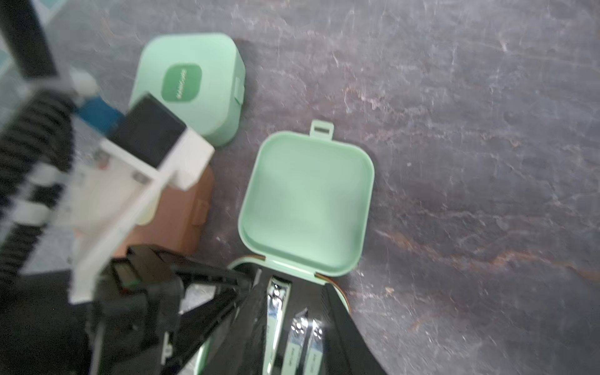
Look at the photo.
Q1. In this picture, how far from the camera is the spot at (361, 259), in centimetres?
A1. Its depth is about 18.4 cm.

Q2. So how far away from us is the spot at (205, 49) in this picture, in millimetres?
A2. Approximately 214 mm.

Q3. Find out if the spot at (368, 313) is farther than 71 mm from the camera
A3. Yes.

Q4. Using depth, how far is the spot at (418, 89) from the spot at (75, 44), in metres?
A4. Around 0.427 m, point to point.

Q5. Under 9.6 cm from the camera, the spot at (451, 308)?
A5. No.

